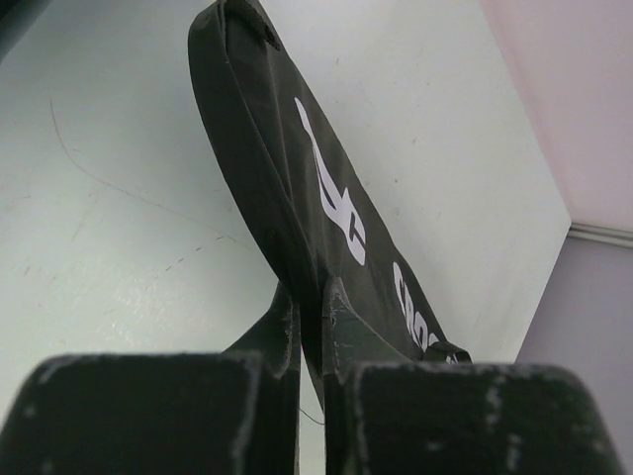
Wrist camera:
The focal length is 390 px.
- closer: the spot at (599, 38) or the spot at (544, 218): the spot at (599, 38)
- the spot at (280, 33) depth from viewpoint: 304 millimetres
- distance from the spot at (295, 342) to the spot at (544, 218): 787 millimetres
